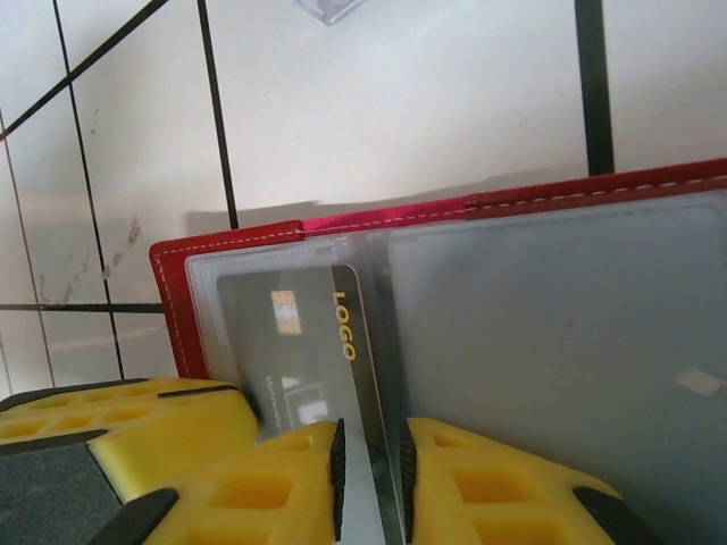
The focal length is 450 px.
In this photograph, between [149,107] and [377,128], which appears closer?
[377,128]

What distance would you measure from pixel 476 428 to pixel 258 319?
0.06 m

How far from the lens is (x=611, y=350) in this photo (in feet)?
0.23

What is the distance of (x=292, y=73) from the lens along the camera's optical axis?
11.1 cm

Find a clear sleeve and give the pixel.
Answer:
(511,376)

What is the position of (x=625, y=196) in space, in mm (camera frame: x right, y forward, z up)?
(40, 68, 12)

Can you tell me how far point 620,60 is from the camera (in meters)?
0.07

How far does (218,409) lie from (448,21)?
106 millimetres

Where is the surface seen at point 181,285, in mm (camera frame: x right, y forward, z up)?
(-56, 138, -3)

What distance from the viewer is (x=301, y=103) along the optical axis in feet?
0.36

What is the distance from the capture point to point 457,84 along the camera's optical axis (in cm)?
8.6

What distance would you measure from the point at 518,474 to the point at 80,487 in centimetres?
9.0

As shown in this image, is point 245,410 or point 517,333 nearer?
point 517,333

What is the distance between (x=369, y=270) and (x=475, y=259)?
0.97 inches

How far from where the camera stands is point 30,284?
265 millimetres

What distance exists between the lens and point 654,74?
6.7 centimetres

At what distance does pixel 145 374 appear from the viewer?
0.19m
